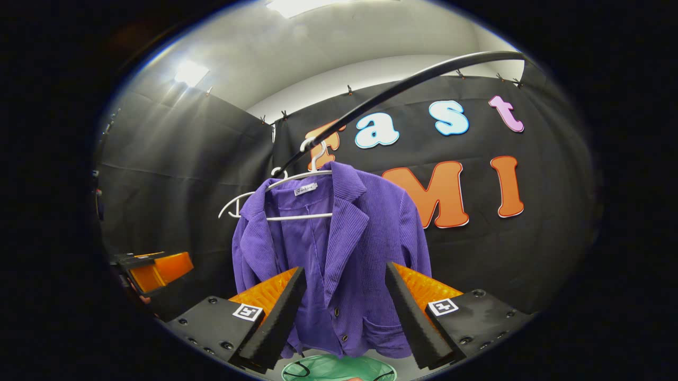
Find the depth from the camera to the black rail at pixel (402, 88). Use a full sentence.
The camera sees the black rail at pixel (402, 88) at a depth of 0.189 metres.
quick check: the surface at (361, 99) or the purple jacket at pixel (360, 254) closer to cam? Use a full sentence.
Weighing the surface at (361, 99) against the purple jacket at pixel (360, 254) for camera distance, the nearer is the purple jacket at pixel (360, 254).
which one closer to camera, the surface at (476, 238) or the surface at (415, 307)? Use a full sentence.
In the comparison between the surface at (476, 238) and the surface at (415, 307), the closer to the camera is the surface at (415, 307).
